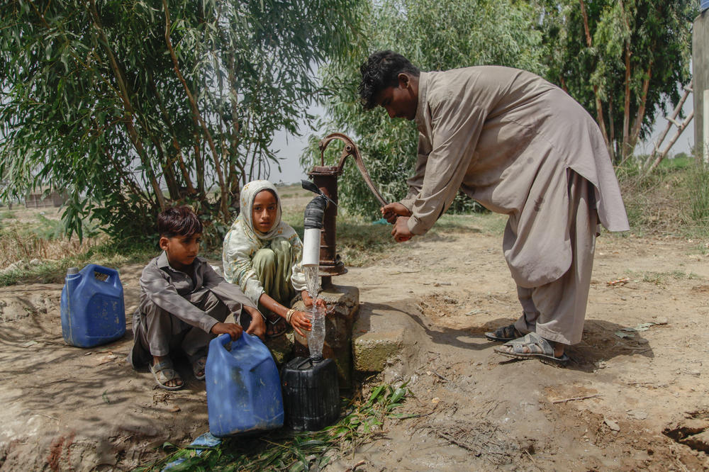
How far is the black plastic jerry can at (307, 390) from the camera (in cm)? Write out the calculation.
Edges: (308, 357), (308, 431)
Physical span ≈ 36.3 cm
Span in pixels = 431 - 357 = 74 px
Focal length ≈ 500 px
Distance from the camera = focal length * physical span / span in pixels = 500 * 36.3 / 74 = 245.3 cm
